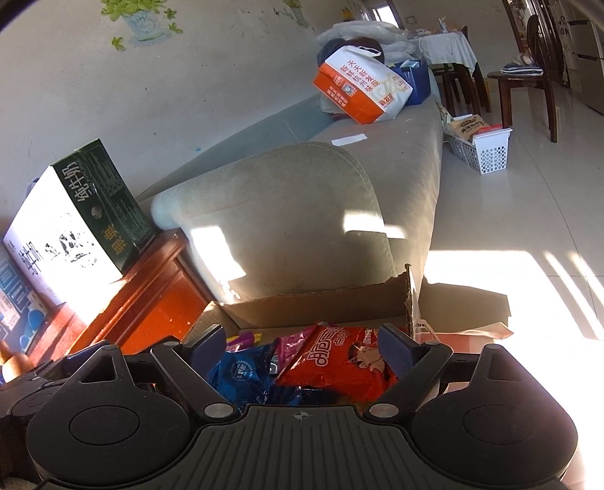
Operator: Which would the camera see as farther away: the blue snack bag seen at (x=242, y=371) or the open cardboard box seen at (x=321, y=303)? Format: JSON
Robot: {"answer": "open cardboard box"}
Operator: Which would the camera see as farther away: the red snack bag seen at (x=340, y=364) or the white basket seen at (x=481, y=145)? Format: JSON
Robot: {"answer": "white basket"}
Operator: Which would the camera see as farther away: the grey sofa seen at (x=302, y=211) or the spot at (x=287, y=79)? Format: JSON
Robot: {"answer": "spot at (x=287, y=79)"}
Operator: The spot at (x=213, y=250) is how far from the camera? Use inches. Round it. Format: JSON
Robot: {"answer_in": 16}
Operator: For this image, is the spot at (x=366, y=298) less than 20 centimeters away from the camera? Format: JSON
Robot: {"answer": false}
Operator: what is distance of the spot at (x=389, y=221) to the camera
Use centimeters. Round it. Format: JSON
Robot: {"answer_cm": 44}
